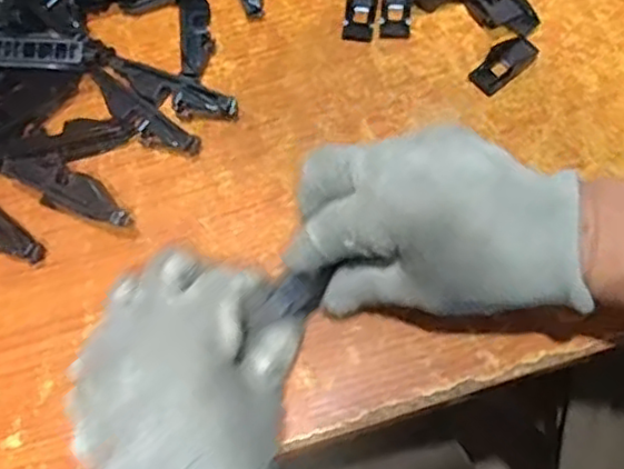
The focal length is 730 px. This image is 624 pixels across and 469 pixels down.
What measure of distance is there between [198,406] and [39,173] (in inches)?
6.83

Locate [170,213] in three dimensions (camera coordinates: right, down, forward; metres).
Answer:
(-0.078, -0.011, 0.399)

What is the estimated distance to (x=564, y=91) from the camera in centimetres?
41.3

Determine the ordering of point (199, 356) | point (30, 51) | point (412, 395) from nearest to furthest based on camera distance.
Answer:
point (199, 356)
point (412, 395)
point (30, 51)

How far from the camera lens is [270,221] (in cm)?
39.4

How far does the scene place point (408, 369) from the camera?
360mm

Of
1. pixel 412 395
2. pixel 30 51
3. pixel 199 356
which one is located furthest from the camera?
pixel 30 51

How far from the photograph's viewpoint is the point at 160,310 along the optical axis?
309mm

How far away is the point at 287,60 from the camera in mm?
434

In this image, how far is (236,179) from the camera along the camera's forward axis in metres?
0.405

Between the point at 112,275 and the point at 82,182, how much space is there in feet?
0.168

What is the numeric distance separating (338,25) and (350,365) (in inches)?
8.11

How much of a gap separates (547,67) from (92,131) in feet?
0.866

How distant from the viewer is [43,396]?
36.7cm

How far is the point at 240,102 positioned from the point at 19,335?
175 mm

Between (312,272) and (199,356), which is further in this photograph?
(312,272)

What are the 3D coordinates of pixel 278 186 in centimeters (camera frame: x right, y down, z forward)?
(-1.8, -2.7, 40.1)

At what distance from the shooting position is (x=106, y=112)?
16.53 inches

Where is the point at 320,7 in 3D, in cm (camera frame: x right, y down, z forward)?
(0.5, -14.1, 44.6)

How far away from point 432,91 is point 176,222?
0.164m

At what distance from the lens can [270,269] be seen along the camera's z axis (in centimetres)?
38.5

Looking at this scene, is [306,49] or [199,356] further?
[306,49]
